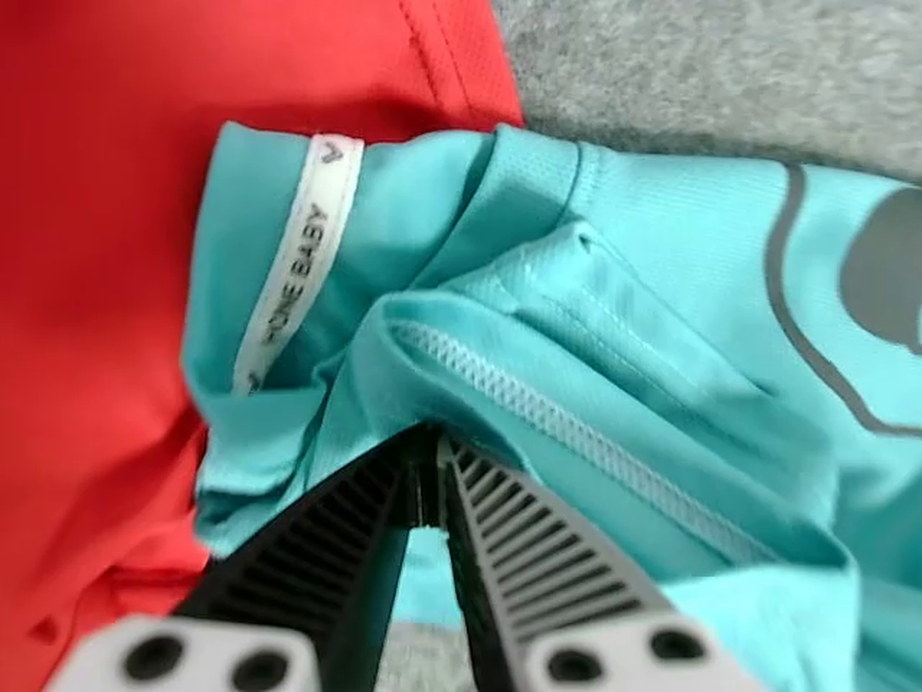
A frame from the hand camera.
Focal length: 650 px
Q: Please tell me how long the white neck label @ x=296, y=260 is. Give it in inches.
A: 2.2 in
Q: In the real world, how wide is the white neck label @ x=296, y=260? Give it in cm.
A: 1.1 cm
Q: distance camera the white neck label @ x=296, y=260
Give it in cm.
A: 13.5 cm
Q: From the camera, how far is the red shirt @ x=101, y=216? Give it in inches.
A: 5.3 in
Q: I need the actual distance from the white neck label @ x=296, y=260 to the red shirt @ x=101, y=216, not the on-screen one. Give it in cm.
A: 4.0 cm
